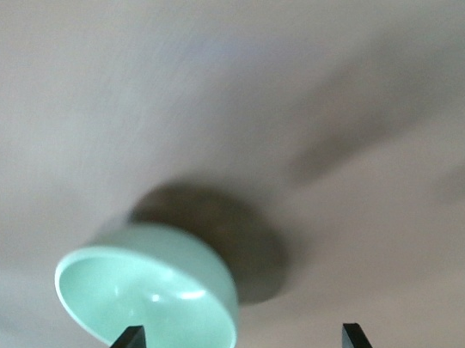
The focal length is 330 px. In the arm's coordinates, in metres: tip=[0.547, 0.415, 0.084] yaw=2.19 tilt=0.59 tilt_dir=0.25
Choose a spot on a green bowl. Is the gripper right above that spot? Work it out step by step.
Green bowl: pixel (151, 275)
Where the gripper would land: (279, 219)
Offset right in the image ≈ -0.107 m
Offset up in the image ≈ -0.071 m
Image right, in the arm's axes = (cos(yaw), sin(yaw)) = (cos(2.19), sin(2.19)) = (-0.580, 0.814)
Image up, in the arm's axes = (-sin(yaw), cos(yaw)) = (-0.814, -0.580)
Move = offset right × image right + offset up × image up = -0.107 × (-0.580, 0.814) + (-0.071) × (-0.814, -0.580) = (0.120, -0.046) m
Target = tip + move = (0.547, 0.415) + (0.120, -0.046) = (0.667, 0.369) m
Distance to move = √(0.120² + (-0.046)²) = 0.129 m
Lined up (within 0.02 m)? 0.129 ≥ 0.02, so no
